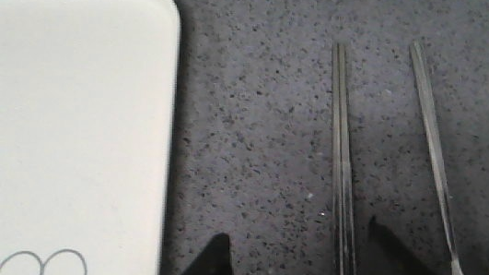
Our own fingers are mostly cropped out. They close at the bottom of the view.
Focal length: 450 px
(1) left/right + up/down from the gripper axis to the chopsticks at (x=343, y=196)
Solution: 0.9 in right, 1.7 in down
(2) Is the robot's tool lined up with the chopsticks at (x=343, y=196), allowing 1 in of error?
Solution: No
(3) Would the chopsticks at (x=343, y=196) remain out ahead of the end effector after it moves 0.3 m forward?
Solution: No
